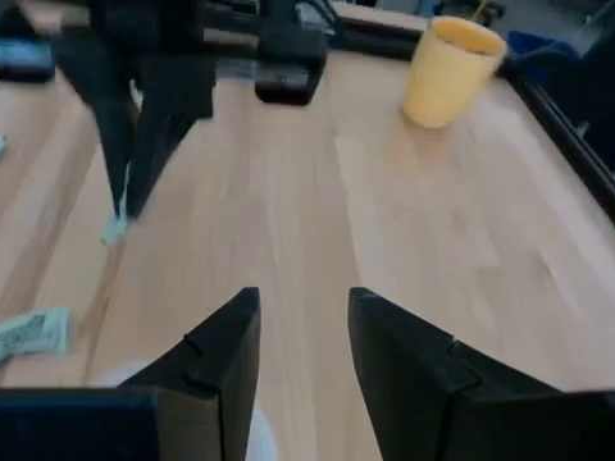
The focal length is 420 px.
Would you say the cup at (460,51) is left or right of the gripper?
right
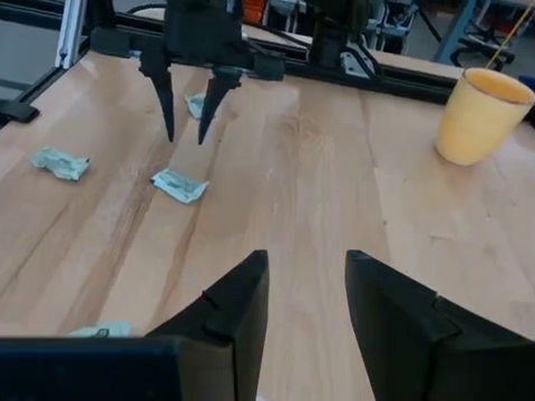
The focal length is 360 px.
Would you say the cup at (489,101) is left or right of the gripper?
right
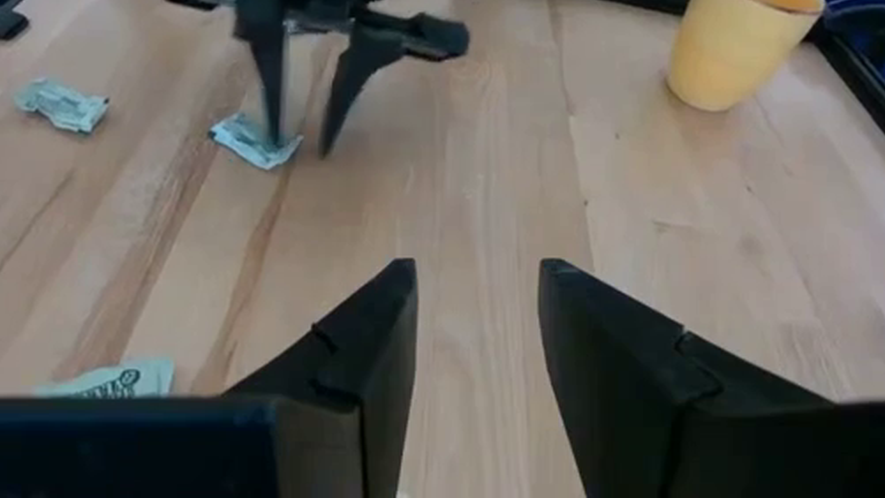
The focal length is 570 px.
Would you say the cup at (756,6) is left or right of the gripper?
right
